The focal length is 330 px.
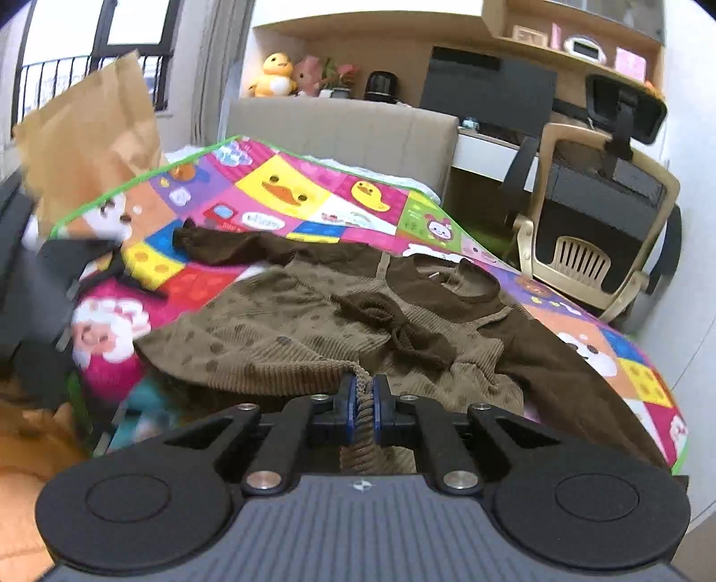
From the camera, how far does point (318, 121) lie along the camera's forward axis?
1482 mm

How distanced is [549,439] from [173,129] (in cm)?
299.8

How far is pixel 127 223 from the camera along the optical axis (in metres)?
0.417

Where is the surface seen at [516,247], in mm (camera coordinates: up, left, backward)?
(181, -497, -1000)

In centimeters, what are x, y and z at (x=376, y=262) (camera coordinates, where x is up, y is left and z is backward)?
(5.7, -1.6, -46.9)

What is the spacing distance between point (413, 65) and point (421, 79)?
113 mm

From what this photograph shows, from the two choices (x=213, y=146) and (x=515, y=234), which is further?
(x=515, y=234)

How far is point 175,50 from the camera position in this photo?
1.755 m

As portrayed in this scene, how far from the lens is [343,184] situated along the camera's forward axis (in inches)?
34.77

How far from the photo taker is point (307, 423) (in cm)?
8.0

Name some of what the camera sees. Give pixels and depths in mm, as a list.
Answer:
- brown corduroy dress (313, 331): 300 mm

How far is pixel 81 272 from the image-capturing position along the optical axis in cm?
18.3

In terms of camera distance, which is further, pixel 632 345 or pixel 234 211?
pixel 234 211

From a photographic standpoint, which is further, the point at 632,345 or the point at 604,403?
the point at 632,345

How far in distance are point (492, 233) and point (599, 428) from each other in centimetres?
140.8

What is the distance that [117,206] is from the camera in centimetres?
41.3

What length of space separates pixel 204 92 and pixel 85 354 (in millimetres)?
2777

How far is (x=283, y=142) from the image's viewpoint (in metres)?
1.614
